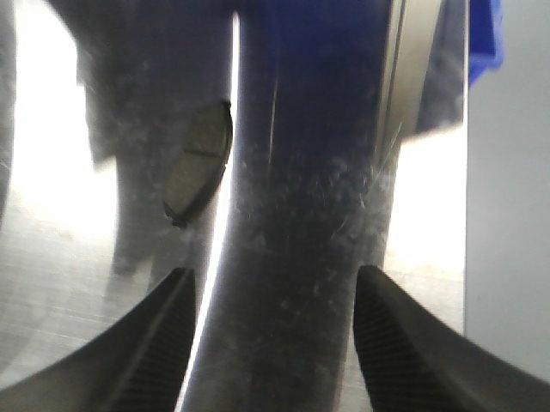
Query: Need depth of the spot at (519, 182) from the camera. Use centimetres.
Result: The spot at (519, 182) sits about 107.1 cm away.
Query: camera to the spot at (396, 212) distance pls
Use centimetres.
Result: It's 30.8 cm away.
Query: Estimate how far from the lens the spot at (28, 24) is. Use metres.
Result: I'd say 0.437 m.
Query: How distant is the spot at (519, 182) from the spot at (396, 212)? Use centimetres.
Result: Best guess: 92.6 cm.
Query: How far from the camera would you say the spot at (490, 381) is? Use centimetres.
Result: Roughly 6.7 cm from the viewpoint.
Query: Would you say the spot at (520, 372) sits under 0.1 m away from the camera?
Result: Yes.
